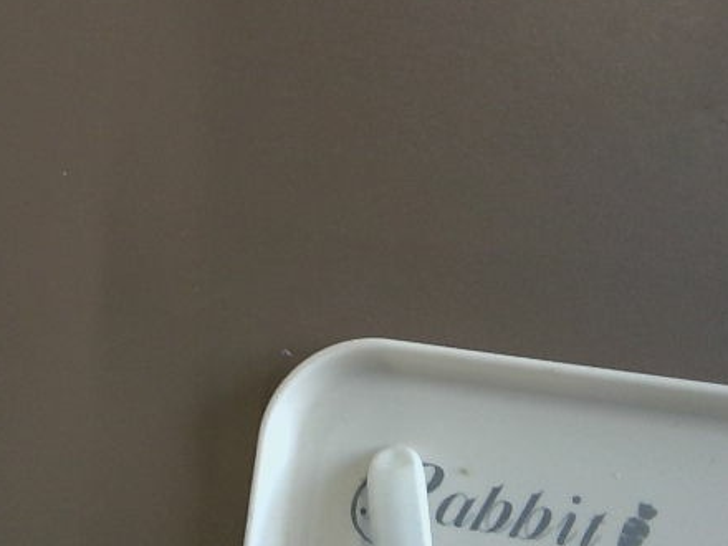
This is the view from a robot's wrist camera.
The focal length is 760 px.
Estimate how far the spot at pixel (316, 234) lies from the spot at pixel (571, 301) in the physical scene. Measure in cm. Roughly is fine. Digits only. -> 8
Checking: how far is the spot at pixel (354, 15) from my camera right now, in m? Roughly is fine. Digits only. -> 0.25
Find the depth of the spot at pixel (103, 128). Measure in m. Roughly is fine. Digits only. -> 0.26
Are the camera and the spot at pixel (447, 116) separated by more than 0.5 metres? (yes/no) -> no
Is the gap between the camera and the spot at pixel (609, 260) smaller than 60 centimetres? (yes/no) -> yes
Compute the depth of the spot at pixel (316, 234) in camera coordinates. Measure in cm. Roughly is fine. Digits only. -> 24
